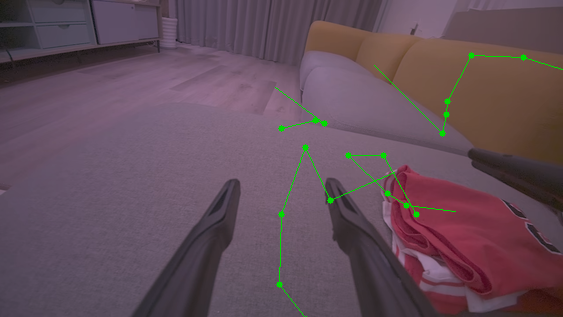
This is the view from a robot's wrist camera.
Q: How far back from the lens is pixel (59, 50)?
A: ~1422 millimetres.
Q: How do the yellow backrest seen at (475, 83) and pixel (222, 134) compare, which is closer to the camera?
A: Pixel (222, 134).
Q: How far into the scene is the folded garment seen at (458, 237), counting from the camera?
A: ~219 millimetres.
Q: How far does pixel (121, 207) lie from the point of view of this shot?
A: ~221 millimetres.
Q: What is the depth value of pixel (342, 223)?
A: ~81 millimetres.
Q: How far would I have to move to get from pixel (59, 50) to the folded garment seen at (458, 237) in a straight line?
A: ~2319 millimetres.
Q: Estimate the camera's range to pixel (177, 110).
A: ~450 millimetres.
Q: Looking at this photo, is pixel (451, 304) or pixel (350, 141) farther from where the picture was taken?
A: Pixel (350, 141).
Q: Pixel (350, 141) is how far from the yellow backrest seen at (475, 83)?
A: ~806 millimetres.
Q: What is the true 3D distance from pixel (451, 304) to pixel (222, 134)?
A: ~364 millimetres.
